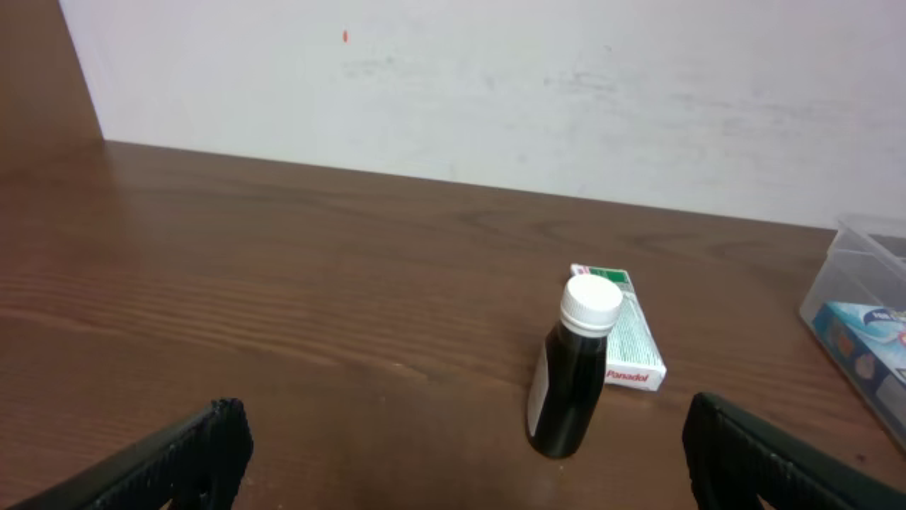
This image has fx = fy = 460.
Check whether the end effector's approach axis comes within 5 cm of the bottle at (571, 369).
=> No.
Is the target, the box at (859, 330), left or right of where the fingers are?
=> Right.
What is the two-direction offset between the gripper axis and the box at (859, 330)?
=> Right 31.8 cm, down 13.9 cm.
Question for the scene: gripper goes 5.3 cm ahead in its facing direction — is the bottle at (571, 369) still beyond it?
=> Yes.
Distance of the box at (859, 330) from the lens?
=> 35.9 cm.
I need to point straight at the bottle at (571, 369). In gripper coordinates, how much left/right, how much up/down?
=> Right 6.1 cm, down 8.9 cm.
